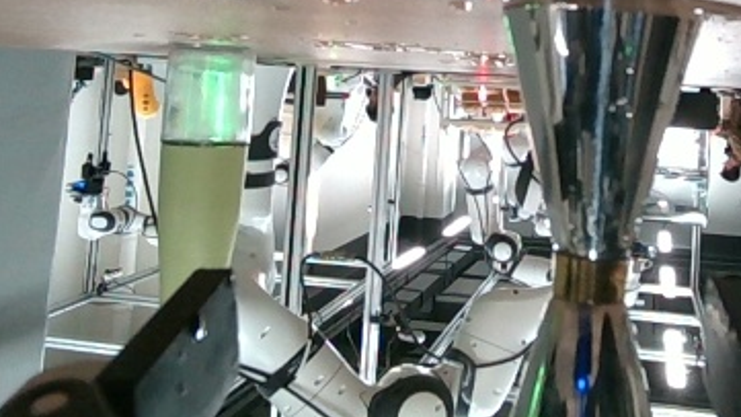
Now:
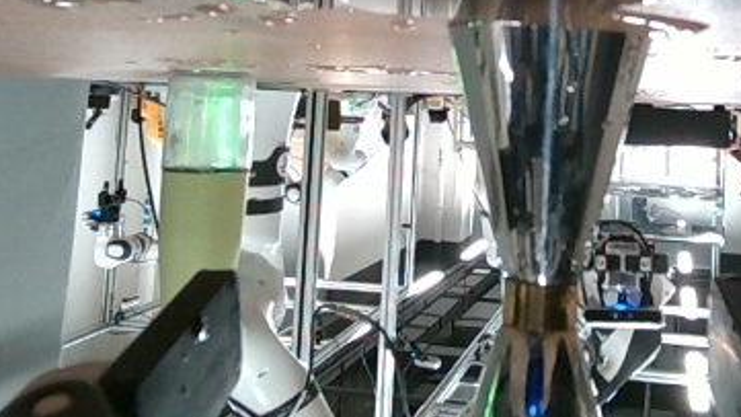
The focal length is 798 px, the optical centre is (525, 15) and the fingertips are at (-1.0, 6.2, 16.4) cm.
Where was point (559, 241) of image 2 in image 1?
[612, 217]
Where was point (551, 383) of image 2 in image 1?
[598, 355]
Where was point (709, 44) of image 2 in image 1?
out of view
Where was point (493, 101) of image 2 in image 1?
[548, 79]
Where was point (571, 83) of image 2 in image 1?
[628, 64]
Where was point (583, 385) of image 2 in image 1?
[632, 356]
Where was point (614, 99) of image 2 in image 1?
[667, 81]
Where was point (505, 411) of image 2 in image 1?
[553, 386]
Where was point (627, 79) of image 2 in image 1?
[679, 61]
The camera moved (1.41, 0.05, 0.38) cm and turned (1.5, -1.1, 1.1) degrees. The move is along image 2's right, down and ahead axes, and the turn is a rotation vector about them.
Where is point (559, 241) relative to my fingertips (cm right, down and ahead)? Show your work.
Match in image 1: (612, 217)
Lens distortion: small
Without the rotation = (612, 217) rotated by (-1.5, 1.1, -1.1) degrees = (632, 238)
Shift in x = 632 - 559 = 73 px
Pixels from centre = 632 - 525 = 107 px
Depth = (focal length * move right - pixels from centre * move ahead) / shift = (798 * 1.41 - 107 * 0.38) / 73 = (1125.18 - 40.66) / 73 = 1084.52 / 73 = 14.9 cm
Right of the camera = (x - centre x) * depth / focal length = (559 - 525) * 14.9 / 798 = 0.6 cm
Down from the camera = (y - centre y) * depth / focal length = (241 - 15) * 14.9 / 798 = 4.2 cm
Offset = (right, down, depth) - fingertips = (0.6, 4.2, 14.9) - (-1.0, 6.2, 16.4) = (1.6, -2.0, -1.5) cm
Would closing now pinch that exact spot? no
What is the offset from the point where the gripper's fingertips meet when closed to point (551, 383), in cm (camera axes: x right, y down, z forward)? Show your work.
Match in image 1: (598, 355)
Lens distortion: small
Without the rotation = (598, 355) rotated by (-1.5, 1.1, -1.1) degrees = (621, 379)
Shift in x = 621 - 551 = 70 px
Pixels from centre = 621 - 525 = 96 px
Depth = (focal length * move right - pixels from centre * move ahead) / shift = (798 * 1.41 - 96 * 0.38) / 70 = (1125.18 - 36.48) / 70 = 1088.7 / 70 = 15.6 cm
Right of the camera = (x - centre x) * depth / focal length = (551 - 525) * 15.6 / 798 = 0.5 cm
Down from the camera = (y - centre y) * depth / focal length = (383 - 15) * 15.6 / 798 = 7.2 cm
Offset = (right, down, depth) - fingertips = (0.5, 7.2, 15.6) - (-1.0, 6.2, 16.4) = (1.5, 1.0, -0.8) cm
Would closing now pinch that exact spot? yes
